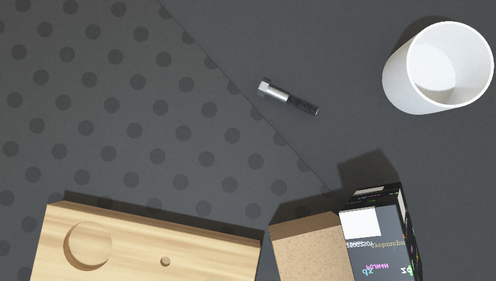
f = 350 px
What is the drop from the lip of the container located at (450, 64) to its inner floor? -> 4.2 centimetres
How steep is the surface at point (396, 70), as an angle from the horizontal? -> 89°
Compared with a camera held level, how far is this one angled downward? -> 87°
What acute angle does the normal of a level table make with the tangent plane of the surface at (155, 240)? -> 90°
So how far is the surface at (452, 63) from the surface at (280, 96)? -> 14.4 centimetres
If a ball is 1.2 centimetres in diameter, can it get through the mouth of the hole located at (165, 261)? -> no
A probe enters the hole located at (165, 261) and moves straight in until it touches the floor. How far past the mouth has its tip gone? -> 0.3 centimetres
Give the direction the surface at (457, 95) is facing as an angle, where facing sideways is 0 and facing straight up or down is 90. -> 1°
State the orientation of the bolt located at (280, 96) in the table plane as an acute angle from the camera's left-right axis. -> 25°
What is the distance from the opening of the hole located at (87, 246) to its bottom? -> 0.7 centimetres
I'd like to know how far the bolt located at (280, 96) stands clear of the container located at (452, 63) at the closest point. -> 5.8 centimetres
